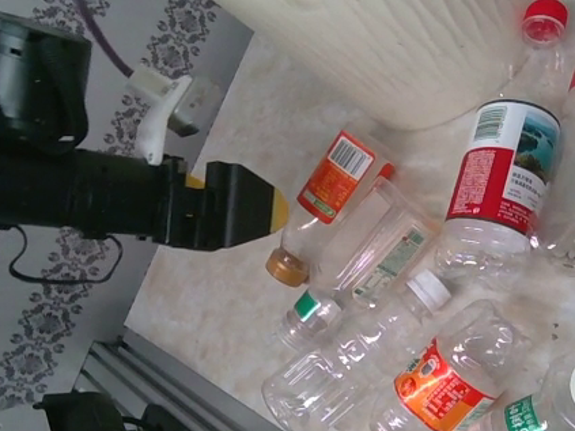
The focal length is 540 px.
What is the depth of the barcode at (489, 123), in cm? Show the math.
Physical size ≈ 2.5 cm
Edges: (485, 139), (495, 107)
Apparent size = √((495 − 485)² + (139 − 107)²) = 34 px
Depth = focal length × physical size ÷ apparent size = 540 × 2.5 ÷ 34 = 39.7 cm
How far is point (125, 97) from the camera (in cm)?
73.8
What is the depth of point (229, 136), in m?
0.728
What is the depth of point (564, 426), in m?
0.289
